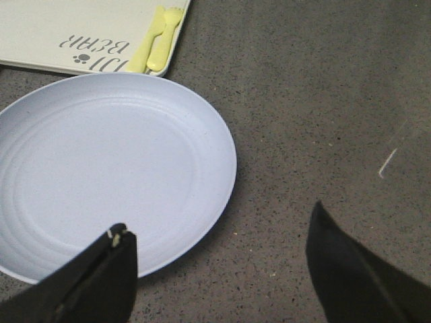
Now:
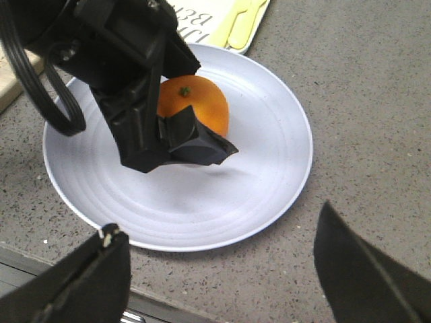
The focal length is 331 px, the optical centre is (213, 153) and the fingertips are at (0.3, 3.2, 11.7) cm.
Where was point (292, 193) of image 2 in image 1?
[221, 202]
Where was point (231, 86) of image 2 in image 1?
[155, 108]
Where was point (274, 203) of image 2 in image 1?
[208, 215]
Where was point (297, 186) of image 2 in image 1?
[226, 194]
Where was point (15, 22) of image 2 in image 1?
out of view
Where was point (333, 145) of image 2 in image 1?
[260, 148]
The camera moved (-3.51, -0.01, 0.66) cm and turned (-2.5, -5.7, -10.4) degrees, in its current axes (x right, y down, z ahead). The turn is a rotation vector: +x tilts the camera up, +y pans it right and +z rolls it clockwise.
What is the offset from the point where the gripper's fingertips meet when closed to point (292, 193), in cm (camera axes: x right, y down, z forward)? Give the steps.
Same point in image 1: (221, 202)
Lens distortion: small
Corrected for the turn = (221, 202) rotated by (2.5, 5.7, 10.4) degrees = (246, 191)
Parallax in x = 246 − 292 = -46 px
Pixels from centre = 246 − 213 = 33 px
Depth = (focal length × move right − pixels from centre × move ahead) / parallax = (331 × (-3.51) − 33 × 0.66) / (-46) = (-1161.81 − 21.78) / (-46) = -1183.59 / (-46) = 25.7 cm
Right of the camera = (x − centre x) × depth / focal length = (292 − 213) × 25.7 / 331 = 6.1 cm
Down from the camera = (y − centre y) × depth / focal length = (193 − 153) × 25.7 / 331 = 3.1 cm
Offset = (right, down, depth) − fingertips = (6.1, 3.1, 25.7) − (0.3, 3.2, 11.7) = (5.8, -0.1, 14.0) cm
Would closing now pinch that exact spot? no
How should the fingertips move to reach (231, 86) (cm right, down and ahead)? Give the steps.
Same point in image 1: (155, 108)
Lens distortion: small
Corrected for the turn = (155, 108) rotated by (2.5, 5.7, 10.4) degrees = (198, 87)
Parallax in x = 198 − 231 = -33 px
Pixels from centre = 198 − 213 = -15 px
Depth = (focal length × move right − pixels from centre × move ahead) / parallax = (331 × (-3.51) − (-15) × 0.66) / (-33) = (-1161.81 − (-9.9)) / (-33) = -1151.91 / (-33) = 34.9 cm
Right of the camera = (x − centre x) × depth / focal length = (231 − 213) × 34.9 / 331 = 1.9 cm
Down from the camera = (y − centre y) × depth / focal length = (86 − 153) × 34.9 / 331 = -7.1 cm
Offset = (right, down, depth) − fingertips = (1.9, -7.1, 34.9) − (0.3, 3.2, 11.7) = (1.6, -10.3, 23.2) cm
Would closing now pinch that exact spot? no
